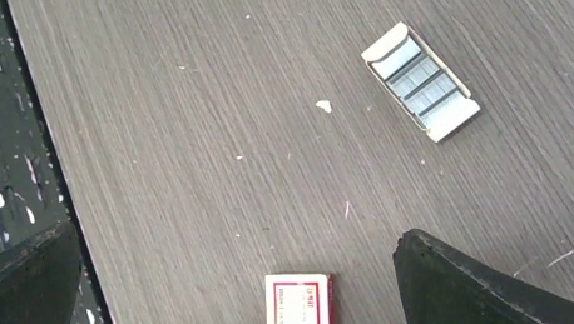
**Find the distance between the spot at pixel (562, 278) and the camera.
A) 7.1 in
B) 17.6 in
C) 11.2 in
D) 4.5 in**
C

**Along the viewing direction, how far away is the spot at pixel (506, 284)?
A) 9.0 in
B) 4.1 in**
B

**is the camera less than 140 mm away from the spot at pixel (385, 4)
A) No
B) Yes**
A

